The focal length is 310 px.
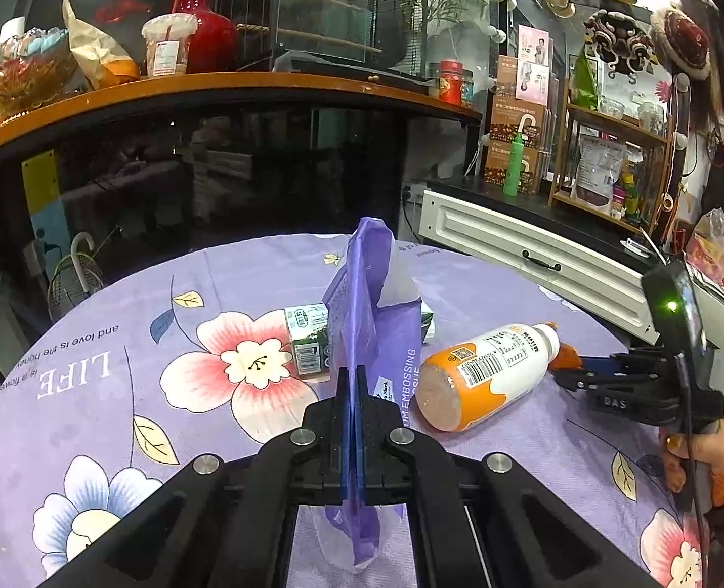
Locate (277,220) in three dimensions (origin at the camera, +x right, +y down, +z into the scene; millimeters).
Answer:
(-438, -380, 1537)

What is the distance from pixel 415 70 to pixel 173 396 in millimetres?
1104

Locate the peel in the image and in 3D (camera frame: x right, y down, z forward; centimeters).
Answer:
[566,357], at (19.8, 6.0, 24.7)

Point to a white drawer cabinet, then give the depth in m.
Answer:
(528, 256), 0.707 m

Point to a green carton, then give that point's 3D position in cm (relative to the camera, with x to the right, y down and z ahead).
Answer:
(308, 342), at (-3.9, 3.6, 22.7)

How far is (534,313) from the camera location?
0.35 metres

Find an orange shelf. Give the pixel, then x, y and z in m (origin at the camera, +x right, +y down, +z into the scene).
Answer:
(200,84), at (-0.238, -0.314, 0.337)

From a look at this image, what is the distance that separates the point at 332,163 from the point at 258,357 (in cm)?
137.9

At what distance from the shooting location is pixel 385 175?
4.420 ft

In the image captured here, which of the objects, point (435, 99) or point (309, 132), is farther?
point (309, 132)

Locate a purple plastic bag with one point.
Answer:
[369, 311]

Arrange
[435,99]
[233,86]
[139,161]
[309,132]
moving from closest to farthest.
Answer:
[233,86]
[435,99]
[139,161]
[309,132]

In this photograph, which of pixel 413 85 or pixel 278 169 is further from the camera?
pixel 278 169

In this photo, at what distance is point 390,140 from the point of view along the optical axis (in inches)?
49.53

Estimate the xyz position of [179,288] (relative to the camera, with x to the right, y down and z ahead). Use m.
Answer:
(-0.230, -0.007, 0.344)

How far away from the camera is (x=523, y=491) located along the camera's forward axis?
0.181 feet

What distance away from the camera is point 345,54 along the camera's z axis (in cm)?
61.8

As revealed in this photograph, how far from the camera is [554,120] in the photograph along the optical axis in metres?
0.80

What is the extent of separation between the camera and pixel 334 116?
1.44 meters

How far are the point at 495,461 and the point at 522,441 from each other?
17.2cm

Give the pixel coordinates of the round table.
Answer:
(98, 387)

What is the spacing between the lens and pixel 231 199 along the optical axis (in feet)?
5.31

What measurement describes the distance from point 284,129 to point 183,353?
1.77m
